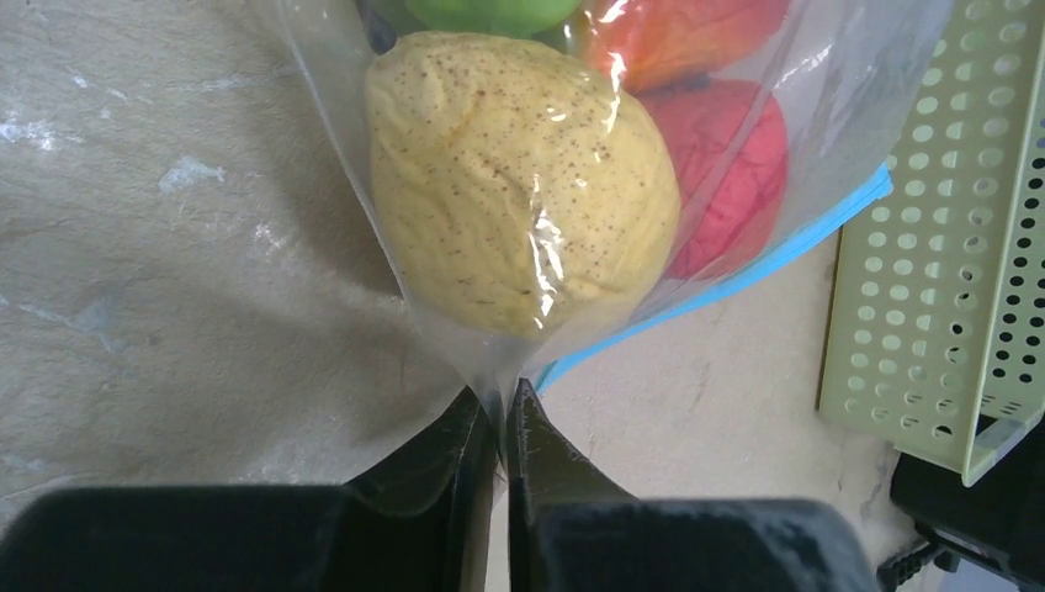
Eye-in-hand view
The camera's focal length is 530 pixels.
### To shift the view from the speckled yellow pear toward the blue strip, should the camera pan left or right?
Right

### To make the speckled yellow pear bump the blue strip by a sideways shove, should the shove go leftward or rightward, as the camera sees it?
Rightward

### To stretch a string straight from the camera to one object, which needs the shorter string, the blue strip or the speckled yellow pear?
The speckled yellow pear

